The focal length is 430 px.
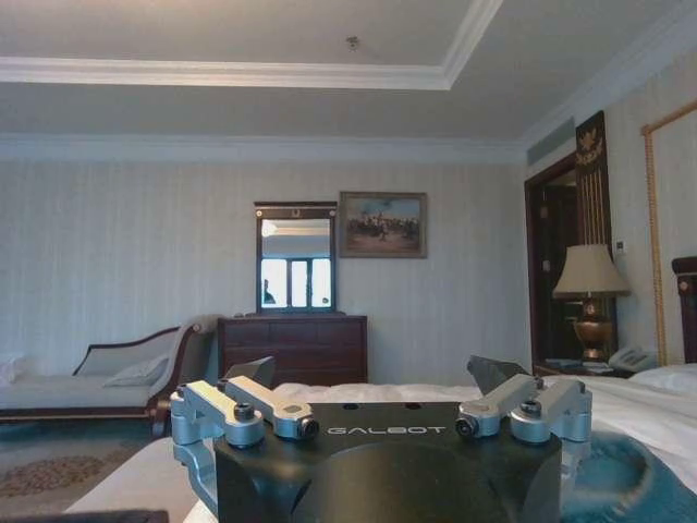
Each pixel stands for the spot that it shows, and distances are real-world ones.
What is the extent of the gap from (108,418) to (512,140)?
4.218m

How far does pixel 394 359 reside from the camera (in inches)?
152.22

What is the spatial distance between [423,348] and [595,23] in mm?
2683

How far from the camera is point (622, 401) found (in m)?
1.320

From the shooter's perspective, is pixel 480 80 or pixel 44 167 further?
pixel 44 167

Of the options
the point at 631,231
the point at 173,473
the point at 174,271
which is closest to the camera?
the point at 173,473

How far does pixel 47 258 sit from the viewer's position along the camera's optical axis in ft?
12.284

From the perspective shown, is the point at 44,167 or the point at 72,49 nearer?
the point at 72,49

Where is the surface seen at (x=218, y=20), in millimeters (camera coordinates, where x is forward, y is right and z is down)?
(2484, -763, -1434)

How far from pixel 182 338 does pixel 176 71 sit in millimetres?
1852

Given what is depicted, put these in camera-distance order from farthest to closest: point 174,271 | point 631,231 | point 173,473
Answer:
1. point 174,271
2. point 631,231
3. point 173,473

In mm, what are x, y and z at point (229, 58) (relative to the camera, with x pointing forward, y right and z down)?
(2877, -810, -1401)

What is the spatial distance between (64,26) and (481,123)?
10.062 ft

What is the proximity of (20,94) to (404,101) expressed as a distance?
2799 mm

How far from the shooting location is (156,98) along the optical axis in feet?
10.391

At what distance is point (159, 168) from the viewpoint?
3872 millimetres

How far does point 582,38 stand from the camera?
98.90 inches

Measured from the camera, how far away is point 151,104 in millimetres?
3244

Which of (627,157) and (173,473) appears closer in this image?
(173,473)

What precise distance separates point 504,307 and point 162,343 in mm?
3060

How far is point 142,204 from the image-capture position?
3.838m

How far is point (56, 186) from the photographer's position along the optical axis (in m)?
3.801

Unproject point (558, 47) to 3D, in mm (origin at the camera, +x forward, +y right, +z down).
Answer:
(2608, 1278, -1341)
